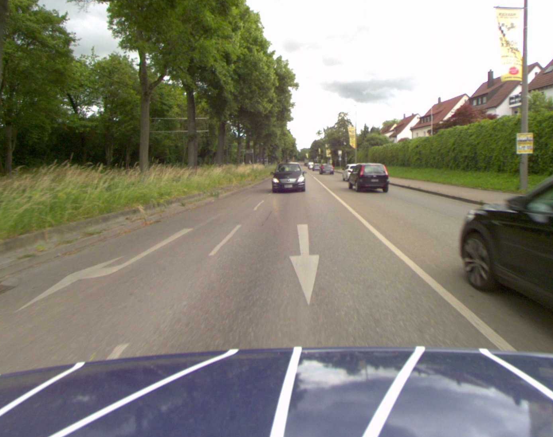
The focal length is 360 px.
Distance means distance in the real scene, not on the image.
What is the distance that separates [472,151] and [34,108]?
102 ft

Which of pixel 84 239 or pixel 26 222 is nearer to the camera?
pixel 26 222

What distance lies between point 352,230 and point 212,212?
5.98 metres

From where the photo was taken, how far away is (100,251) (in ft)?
25.7

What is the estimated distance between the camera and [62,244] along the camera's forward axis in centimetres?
765

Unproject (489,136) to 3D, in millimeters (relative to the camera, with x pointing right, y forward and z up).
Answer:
(12594, 20177, 4814)

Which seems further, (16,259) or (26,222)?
(26,222)

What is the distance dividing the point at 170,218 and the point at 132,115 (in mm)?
32430

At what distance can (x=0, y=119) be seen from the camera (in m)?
23.3

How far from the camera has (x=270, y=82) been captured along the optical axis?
2164 centimetres

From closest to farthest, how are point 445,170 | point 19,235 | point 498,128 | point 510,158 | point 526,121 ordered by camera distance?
point 19,235 → point 526,121 → point 510,158 → point 498,128 → point 445,170

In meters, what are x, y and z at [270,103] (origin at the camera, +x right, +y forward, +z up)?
(-0.40, 28.20, 9.23)

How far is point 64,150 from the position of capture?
123 feet

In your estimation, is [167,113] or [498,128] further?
[167,113]

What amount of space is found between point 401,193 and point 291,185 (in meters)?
6.12

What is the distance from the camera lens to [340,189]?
70.9 feet

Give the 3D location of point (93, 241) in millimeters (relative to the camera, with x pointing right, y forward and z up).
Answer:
(-3921, 8258, -440)

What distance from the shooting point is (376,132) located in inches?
2519

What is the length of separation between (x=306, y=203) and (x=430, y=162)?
20.1 m

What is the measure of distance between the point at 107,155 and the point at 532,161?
40659mm

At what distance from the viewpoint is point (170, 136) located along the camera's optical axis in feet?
175

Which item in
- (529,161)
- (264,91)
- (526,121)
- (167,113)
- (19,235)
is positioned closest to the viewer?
(19,235)

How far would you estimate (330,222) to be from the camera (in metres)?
9.93
